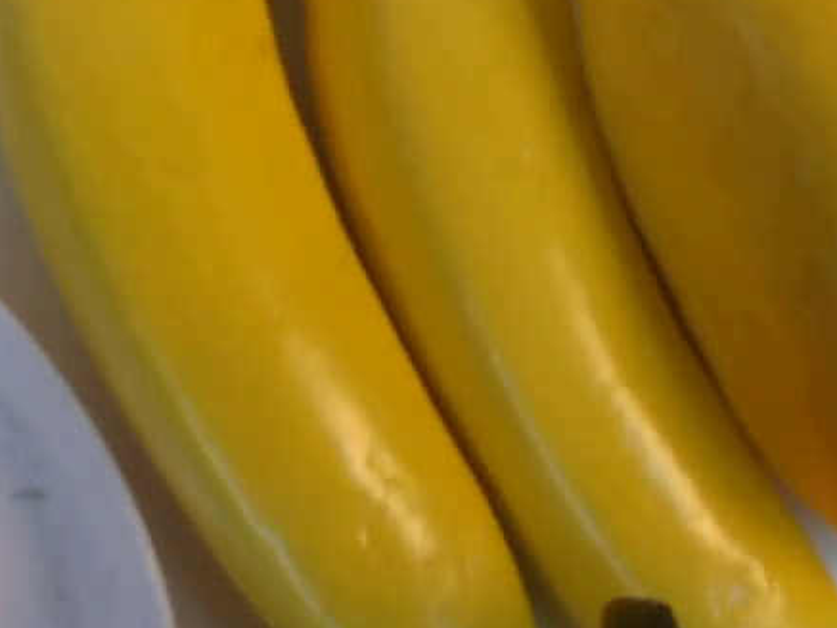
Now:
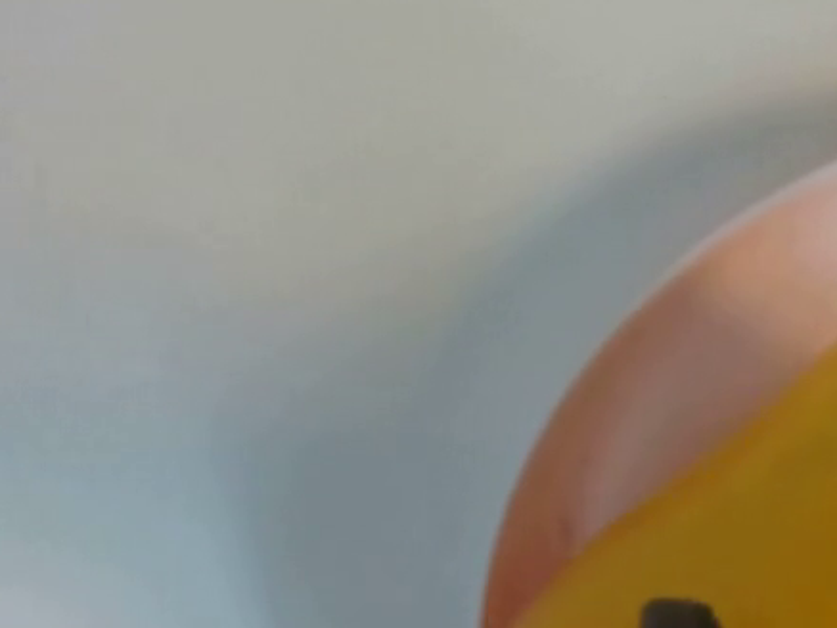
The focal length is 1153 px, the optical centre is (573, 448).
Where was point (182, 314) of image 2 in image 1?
out of view
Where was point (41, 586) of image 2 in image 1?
out of view
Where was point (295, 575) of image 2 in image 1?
out of view
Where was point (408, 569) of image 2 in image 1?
out of view
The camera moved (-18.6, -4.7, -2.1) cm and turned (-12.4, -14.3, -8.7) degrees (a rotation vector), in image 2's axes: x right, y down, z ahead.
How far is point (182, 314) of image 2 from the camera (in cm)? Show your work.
In image 1: out of view, so can't triangulate
Estimated depth ≈ 20.8 cm
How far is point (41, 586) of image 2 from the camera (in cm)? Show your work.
In image 1: out of view, so can't triangulate
Estimated depth ≈ 22.5 cm
